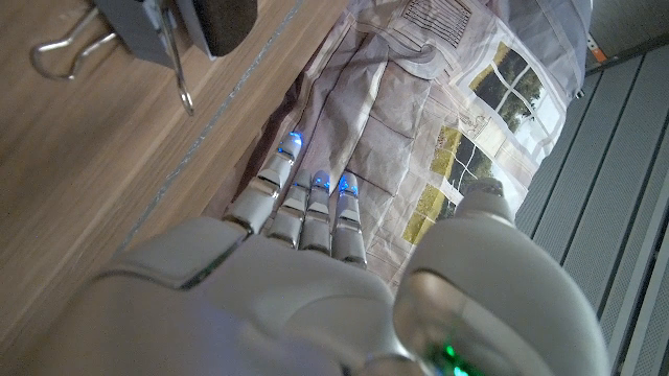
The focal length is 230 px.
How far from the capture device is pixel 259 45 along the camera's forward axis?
303 millimetres

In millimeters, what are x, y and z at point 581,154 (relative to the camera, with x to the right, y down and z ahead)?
(1540, -246, 1471)

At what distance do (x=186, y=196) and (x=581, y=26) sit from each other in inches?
51.78

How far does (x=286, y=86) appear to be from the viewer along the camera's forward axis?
0.556 metres

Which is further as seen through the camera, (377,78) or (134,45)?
(377,78)

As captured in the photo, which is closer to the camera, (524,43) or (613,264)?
(524,43)

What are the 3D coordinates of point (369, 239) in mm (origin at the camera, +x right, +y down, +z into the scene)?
(81, 106, 608)

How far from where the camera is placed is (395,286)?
0.628 meters

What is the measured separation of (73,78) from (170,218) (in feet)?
0.993

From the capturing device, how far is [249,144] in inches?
21.75

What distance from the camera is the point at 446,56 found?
0.670m

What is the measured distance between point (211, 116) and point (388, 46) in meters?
0.546

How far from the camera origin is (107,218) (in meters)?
0.226

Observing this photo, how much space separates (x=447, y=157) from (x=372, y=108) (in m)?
0.245

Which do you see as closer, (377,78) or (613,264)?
(377,78)

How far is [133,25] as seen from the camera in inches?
4.75

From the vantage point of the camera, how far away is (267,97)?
18.26 inches
